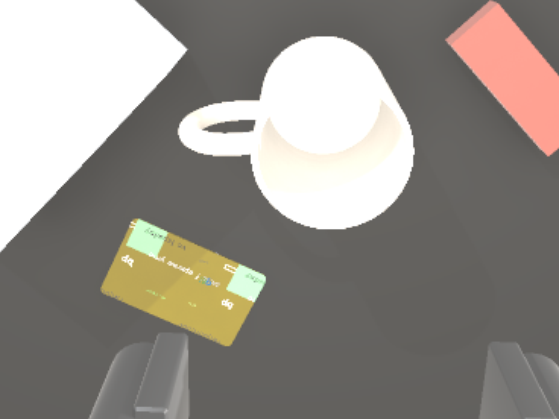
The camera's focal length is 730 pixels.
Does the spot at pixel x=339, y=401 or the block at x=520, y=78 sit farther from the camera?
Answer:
the spot at pixel x=339, y=401
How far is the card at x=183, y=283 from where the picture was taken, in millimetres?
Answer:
440 mm
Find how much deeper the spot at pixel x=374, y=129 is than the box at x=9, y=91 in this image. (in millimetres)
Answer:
64 mm
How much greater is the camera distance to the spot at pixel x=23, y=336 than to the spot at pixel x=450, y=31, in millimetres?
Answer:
76 mm
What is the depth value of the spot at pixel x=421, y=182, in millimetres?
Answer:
414 mm
